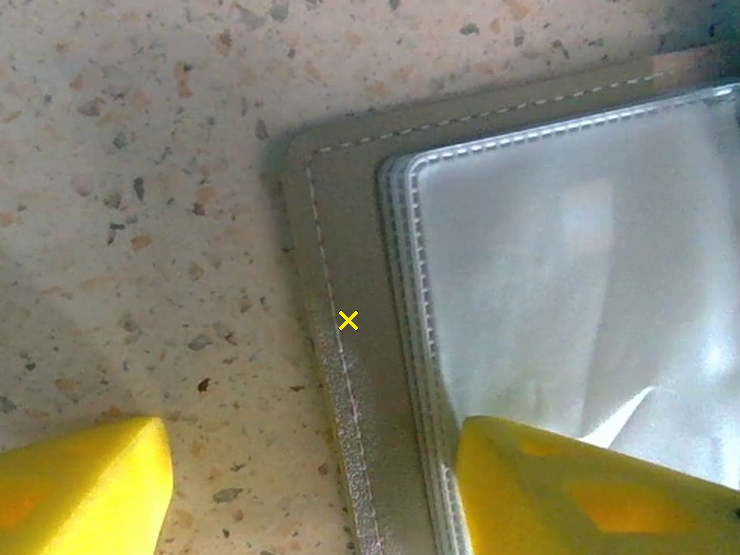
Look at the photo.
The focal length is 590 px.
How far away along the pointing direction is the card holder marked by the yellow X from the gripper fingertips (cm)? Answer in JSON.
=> {"estimate_cm": 0.6}
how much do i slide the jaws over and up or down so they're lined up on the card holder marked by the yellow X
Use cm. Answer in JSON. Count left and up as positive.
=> {"left_cm": -0.6, "up_cm": 1.9}
